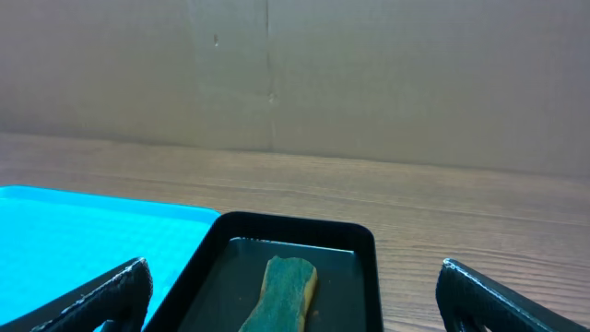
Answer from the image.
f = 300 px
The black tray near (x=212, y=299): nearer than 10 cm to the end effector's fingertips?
No
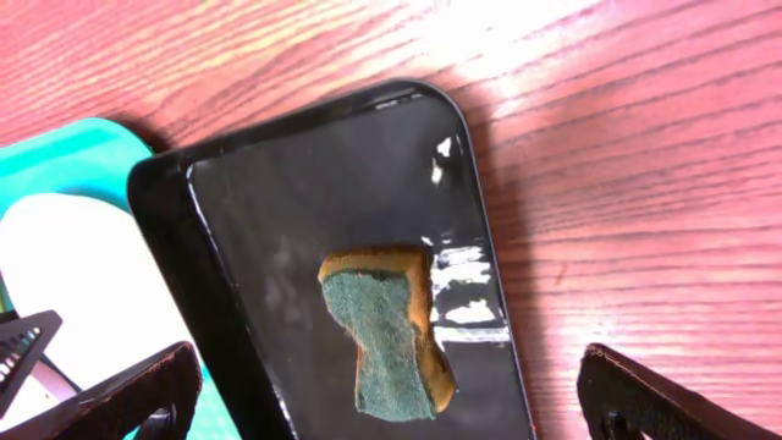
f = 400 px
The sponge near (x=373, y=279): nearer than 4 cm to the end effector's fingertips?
No
